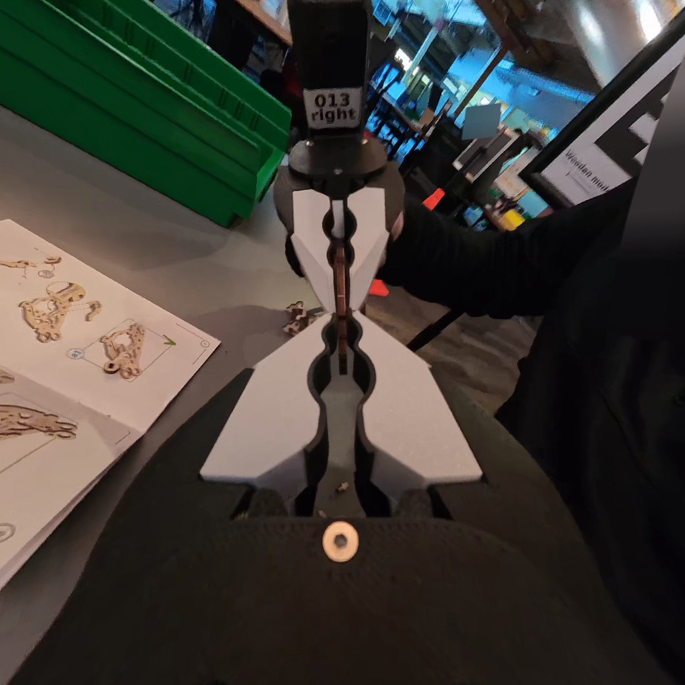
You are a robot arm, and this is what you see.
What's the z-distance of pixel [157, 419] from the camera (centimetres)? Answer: 18.3
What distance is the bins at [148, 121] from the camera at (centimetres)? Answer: 25.9
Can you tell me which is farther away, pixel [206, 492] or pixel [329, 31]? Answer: pixel [329, 31]
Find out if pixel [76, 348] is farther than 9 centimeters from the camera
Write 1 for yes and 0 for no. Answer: 1
